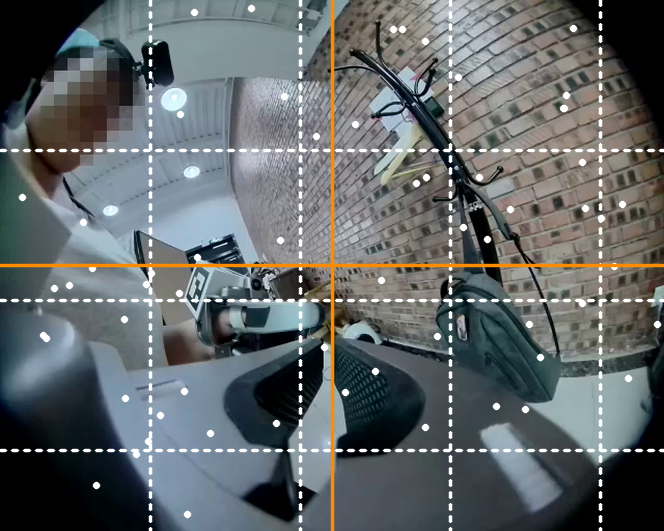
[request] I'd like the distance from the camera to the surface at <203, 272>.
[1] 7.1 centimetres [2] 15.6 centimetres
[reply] [2]
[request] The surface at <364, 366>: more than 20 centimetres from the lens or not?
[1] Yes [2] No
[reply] [2]
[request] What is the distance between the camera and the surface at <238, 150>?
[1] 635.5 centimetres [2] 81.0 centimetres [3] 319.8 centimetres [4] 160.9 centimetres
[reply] [3]
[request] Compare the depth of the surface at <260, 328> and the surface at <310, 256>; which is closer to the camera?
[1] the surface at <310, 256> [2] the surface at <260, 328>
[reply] [2]
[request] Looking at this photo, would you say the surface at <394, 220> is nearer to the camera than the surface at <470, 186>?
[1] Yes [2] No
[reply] [2]
